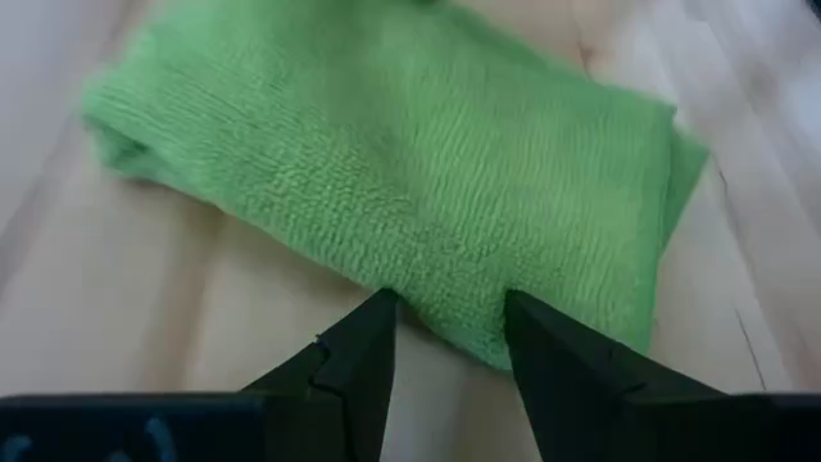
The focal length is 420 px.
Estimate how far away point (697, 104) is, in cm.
19.0
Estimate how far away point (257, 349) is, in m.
0.100
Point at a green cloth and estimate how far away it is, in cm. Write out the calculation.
Position in the image: (468, 175)
Opposite edges: (145, 30), (655, 271)
Size in pixels = √((655 - 145)² + (271 - 30)²) = 564 px
Physical size ≈ 15.6 cm
Depth = focal length · physical size / size in pixels = 420 · 15.6 / 564 = 11.6 cm
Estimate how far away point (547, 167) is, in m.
0.128
